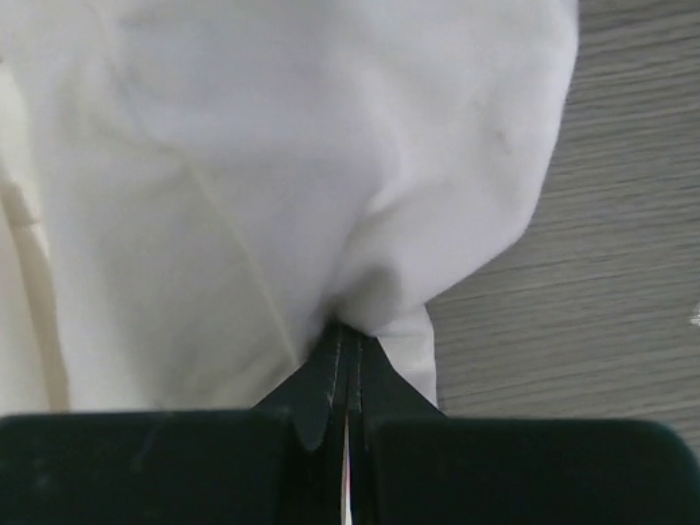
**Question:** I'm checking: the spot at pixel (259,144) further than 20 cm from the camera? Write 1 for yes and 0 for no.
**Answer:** 0

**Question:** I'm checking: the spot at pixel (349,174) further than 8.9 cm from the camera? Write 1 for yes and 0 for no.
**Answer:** 1

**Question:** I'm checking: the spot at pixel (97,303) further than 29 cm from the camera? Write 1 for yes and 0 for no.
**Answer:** 0

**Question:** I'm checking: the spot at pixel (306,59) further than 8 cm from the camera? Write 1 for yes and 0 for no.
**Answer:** 1

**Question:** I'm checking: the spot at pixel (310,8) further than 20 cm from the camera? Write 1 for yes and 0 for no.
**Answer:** 0

